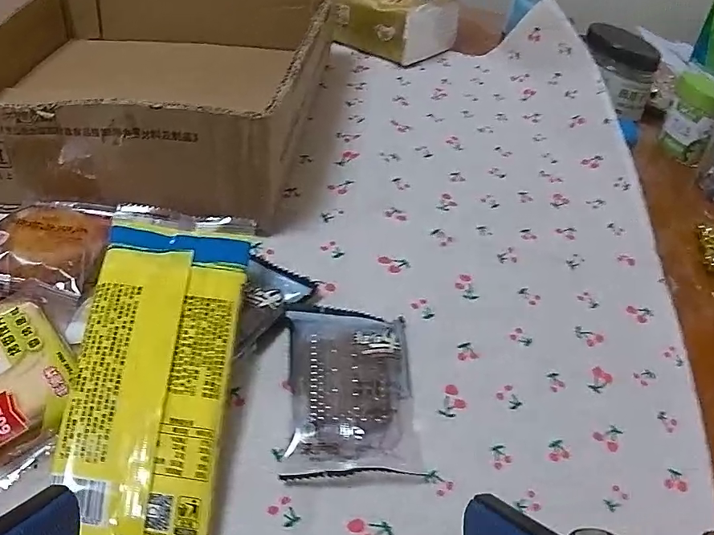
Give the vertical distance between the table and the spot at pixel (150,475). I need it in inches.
0.8 in
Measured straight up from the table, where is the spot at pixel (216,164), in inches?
1.9 in
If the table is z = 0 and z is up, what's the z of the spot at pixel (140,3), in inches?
2.0 in
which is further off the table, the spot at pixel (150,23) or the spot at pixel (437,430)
the spot at pixel (150,23)
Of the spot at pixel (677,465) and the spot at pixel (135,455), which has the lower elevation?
the spot at pixel (677,465)
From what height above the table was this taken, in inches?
8.8 in
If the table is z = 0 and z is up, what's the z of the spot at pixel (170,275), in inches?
1.4 in
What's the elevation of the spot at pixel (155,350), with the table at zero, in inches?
1.2 in
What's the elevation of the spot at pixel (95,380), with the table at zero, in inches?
1.1 in
